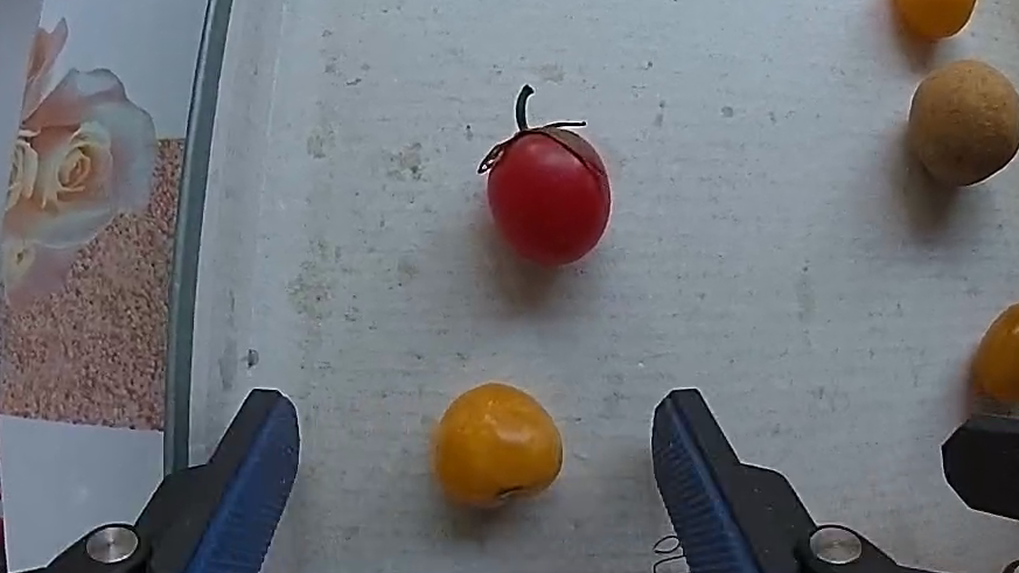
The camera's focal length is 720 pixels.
Prompt: If the image were displayed upside down on a monitor, which of the red tomato @ (548, 184) or the yellow tomato @ (496, 438) would a viewer see further up the screen?
Response: the yellow tomato

Prompt: Using screen coordinates where y increases downward, is the dy needed to move a cursor from the red tomato @ (548, 184) to the yellow tomato @ (496, 438) negative or positive?
Response: positive

